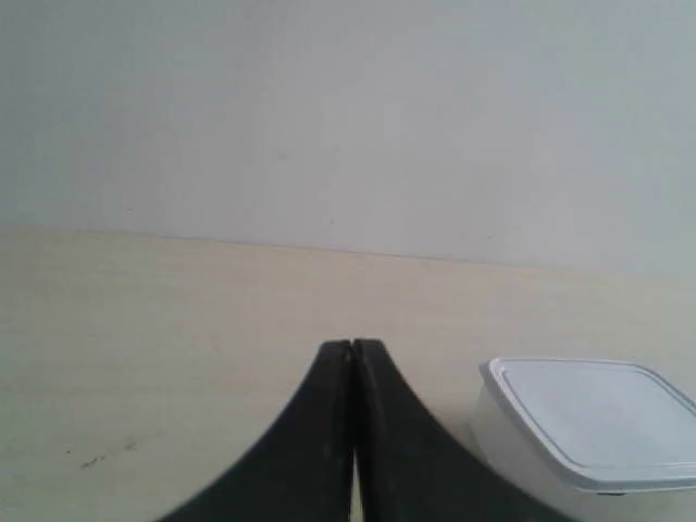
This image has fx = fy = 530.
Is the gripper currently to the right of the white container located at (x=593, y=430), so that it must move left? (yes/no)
no
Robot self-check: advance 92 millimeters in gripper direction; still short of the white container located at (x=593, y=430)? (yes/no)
yes
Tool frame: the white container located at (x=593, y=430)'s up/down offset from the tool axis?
194 millimeters down
